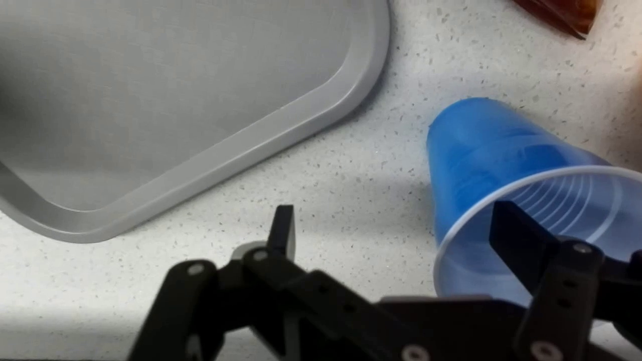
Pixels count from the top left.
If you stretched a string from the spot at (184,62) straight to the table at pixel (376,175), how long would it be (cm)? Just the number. 14.6
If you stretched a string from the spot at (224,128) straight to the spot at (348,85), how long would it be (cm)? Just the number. 8.8
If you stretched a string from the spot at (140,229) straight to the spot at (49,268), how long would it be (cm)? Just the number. 10.2
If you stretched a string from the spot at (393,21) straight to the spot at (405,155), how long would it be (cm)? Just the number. 8.9
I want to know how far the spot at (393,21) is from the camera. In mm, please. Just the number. 210
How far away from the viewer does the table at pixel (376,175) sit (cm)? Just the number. 26.4
